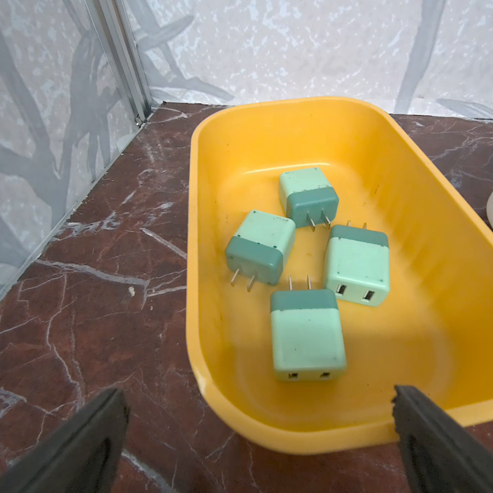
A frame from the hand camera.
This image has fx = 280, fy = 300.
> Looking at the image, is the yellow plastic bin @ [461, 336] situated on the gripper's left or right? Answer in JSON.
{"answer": "right"}
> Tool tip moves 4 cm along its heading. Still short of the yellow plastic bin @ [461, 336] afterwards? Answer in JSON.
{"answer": true}
